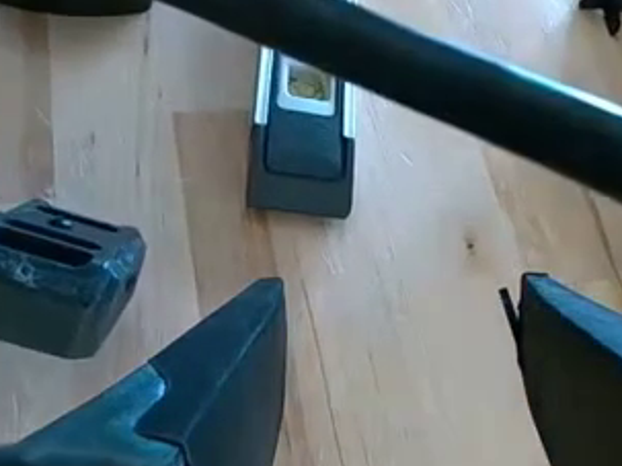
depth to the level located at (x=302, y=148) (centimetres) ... 25.3
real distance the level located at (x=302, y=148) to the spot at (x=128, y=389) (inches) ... 7.5
